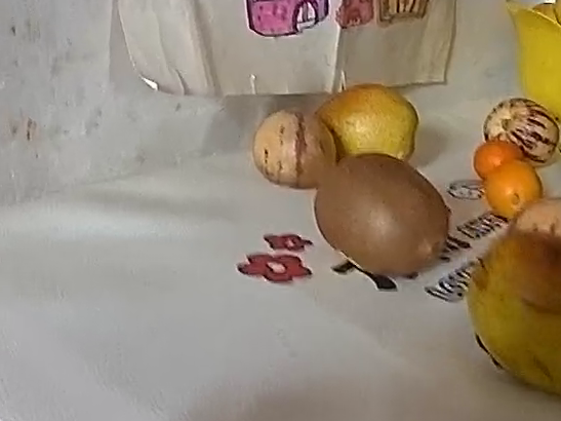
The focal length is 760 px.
**To lose sight of the brown kiwi-like fruit seen at <381, 213> as quickly as possible by panning, which way should the camera go, right or left?**
Left.

**In a photo editor, should I drag the brown kiwi-like fruit seen at <381, 213> right or left to bring it horizontally closer to the yellow fruit seen at <552, 314>?**
Right.

